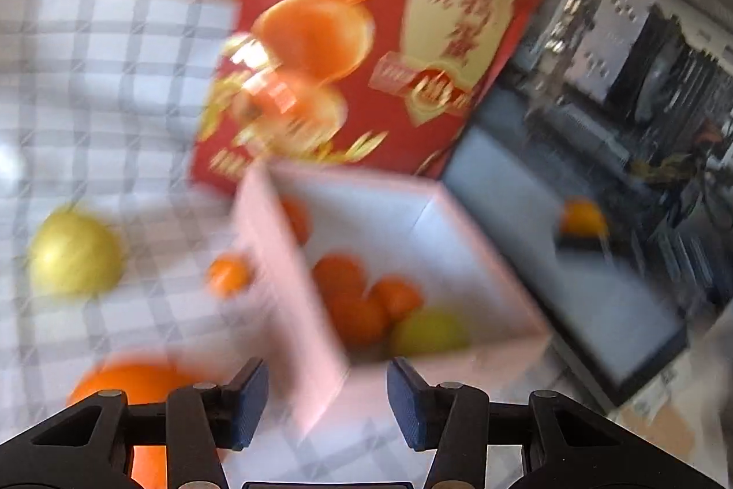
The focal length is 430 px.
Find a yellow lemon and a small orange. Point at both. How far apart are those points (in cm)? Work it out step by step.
Yellow lemon: at (75, 252), depth ≈ 21.9 cm
Small orange: at (228, 275), depth ≈ 29.5 cm
Gap across the image ≈ 7.8 cm
Depth gap = 29.5 - 21.9 = 7.6 cm
Total distance = sqrt(gap across the image^2 + depth gap^2) = sqrt(7.8^2 + 7.6^2) = 10.9 cm
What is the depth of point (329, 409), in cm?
22.3
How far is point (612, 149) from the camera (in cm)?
35.8
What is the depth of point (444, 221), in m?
0.412
